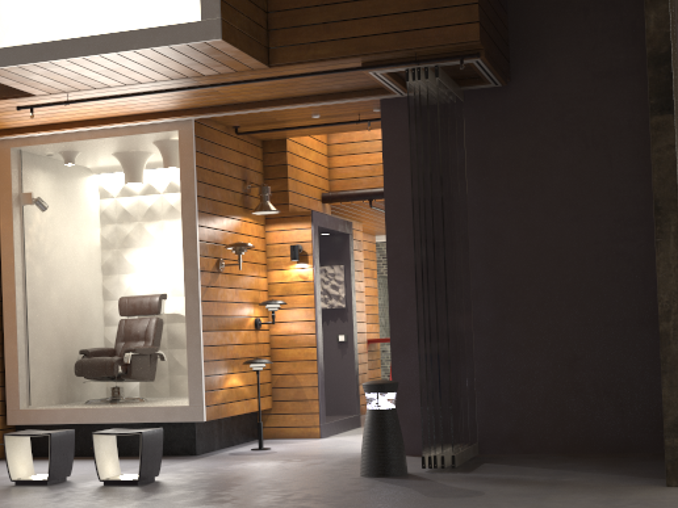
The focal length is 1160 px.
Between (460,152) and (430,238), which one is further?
(460,152)

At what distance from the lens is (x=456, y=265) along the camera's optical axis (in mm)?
8946

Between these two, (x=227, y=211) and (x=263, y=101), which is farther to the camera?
(x=227, y=211)

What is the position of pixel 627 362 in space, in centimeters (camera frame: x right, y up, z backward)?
(230, -87, -929)

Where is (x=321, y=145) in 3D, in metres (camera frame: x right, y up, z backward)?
(-0.20, 1.21, -13.05)

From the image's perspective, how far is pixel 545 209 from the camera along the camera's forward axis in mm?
9549

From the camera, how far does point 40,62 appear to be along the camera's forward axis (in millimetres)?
8336

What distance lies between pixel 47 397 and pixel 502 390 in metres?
4.50

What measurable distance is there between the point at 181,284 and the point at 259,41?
13.4ft

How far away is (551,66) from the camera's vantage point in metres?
9.60

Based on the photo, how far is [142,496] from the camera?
7.72 m

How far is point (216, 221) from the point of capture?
10733 millimetres

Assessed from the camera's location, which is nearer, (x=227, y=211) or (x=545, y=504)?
(x=545, y=504)

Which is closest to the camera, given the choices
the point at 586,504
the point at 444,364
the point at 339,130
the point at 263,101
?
the point at 586,504

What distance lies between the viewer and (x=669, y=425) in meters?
7.25

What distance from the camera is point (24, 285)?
11.0 m

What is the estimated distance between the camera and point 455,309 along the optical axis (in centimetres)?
881

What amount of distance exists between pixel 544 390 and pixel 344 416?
367 cm

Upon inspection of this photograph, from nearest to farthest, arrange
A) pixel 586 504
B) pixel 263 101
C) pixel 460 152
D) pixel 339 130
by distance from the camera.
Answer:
pixel 586 504, pixel 460 152, pixel 263 101, pixel 339 130

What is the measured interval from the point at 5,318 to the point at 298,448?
3.00 m

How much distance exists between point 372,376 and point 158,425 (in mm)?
6765

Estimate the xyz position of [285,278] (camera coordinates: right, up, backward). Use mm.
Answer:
(-543, -257, -11860)

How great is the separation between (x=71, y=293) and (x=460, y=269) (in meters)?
4.56
